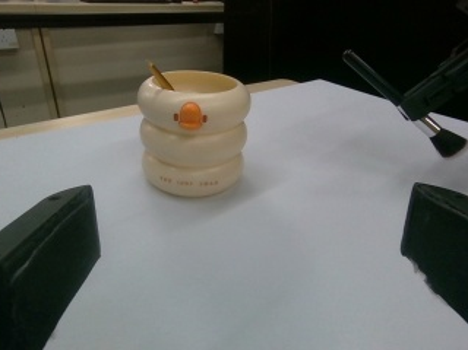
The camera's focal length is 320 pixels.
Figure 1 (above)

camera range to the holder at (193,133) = 10.2in
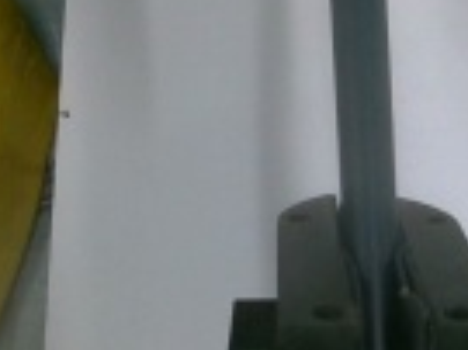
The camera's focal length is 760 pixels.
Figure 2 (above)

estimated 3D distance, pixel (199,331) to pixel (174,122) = 2.2in
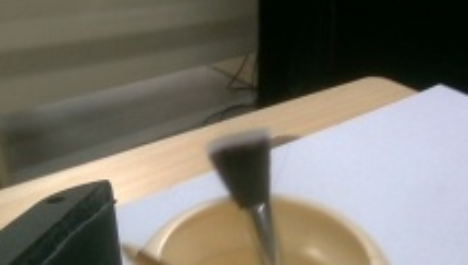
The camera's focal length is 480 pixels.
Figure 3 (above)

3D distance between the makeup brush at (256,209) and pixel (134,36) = 56.2in
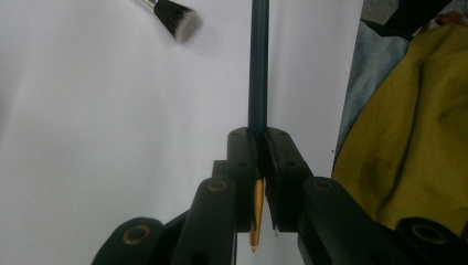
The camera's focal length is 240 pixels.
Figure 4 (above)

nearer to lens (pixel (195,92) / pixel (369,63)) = Pixel (195,92)
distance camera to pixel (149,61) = 7.3in
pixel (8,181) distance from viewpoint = 6.4in
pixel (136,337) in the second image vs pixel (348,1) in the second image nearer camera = Pixel (348,1) in the second image
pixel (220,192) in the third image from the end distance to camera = 7.7in
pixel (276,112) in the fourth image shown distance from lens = 7.5in
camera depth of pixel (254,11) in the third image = 71.9in
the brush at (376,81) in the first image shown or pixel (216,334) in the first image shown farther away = The brush at (376,81) in the first image shown
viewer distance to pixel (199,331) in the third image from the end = 7.3in
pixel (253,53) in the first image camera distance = 59.4in
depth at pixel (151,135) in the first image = 10.8in
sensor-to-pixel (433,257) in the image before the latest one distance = 12.2in
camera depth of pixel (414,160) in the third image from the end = 7.3in
